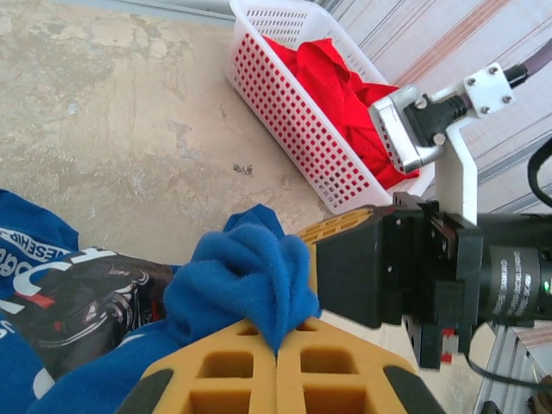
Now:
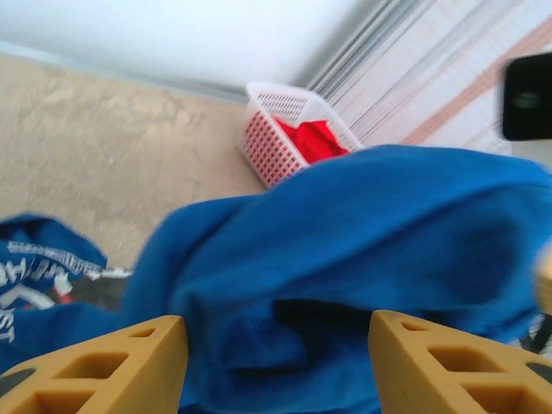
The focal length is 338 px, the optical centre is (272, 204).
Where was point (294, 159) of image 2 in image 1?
[294, 92]
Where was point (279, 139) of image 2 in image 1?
[274, 67]
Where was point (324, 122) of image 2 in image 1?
[329, 40]
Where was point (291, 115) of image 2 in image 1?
[289, 34]
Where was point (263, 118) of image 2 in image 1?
[254, 42]
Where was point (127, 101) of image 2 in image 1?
[85, 31]
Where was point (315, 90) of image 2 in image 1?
[315, 3]
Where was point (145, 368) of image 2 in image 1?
on the gripper
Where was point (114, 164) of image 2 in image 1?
[76, 114]
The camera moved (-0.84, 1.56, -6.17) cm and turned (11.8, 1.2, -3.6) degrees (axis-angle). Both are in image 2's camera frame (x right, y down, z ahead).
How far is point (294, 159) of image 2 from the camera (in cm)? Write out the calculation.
Match in image 1: (294, 92)
Lens distortion: small
Without the rotation = (294, 92) rotated by (-11.8, -1.2, 3.6) degrees = (291, 167)
Parallax in y = 167 - 159 = 8 px, too small to triangulate
Estimated depth ~ 49.8 cm
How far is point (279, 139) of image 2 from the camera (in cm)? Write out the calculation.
Match in image 1: (274, 67)
Lens distortion: small
Without the rotation = (274, 67) rotated by (-11.8, -1.2, 3.6) degrees = (273, 143)
Parallax in x = 273 - 279 = -6 px, too small to triangulate
Estimated depth ~ 50.3 cm
